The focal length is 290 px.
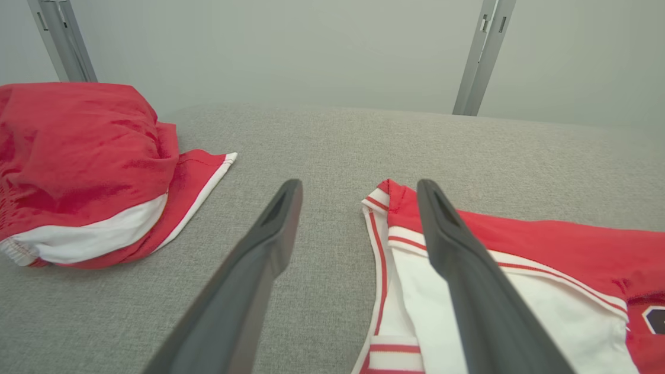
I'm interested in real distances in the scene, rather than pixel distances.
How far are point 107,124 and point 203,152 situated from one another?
101 millimetres

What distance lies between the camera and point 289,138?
1.224 feet

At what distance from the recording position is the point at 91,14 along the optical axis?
0.66 metres

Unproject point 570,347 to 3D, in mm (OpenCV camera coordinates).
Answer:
(144, 98, 167)

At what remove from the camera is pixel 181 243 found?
23.9 centimetres

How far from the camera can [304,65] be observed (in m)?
0.73

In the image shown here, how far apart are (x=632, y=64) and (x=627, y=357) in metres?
0.91

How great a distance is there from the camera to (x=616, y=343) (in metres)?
0.17

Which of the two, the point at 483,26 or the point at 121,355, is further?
the point at 483,26

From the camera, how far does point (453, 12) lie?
25.06 inches

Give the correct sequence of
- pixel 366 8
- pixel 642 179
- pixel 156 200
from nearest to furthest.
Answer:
pixel 156 200 → pixel 642 179 → pixel 366 8

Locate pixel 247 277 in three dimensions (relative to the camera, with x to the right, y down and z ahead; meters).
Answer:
(-0.020, 0.022, 0.071)

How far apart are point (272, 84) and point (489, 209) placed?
2.122 feet

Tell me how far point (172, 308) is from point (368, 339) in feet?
0.43

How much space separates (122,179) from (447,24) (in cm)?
72.2

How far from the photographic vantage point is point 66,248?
19.7 centimetres

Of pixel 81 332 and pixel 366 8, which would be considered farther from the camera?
pixel 366 8

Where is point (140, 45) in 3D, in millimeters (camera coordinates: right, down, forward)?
(-478, -352, 708)

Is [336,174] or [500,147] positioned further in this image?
[500,147]

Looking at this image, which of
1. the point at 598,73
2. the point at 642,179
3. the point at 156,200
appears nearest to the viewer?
the point at 156,200

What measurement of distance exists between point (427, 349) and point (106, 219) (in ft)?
0.76

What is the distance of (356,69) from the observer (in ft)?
2.38

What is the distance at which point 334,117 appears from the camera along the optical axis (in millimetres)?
438
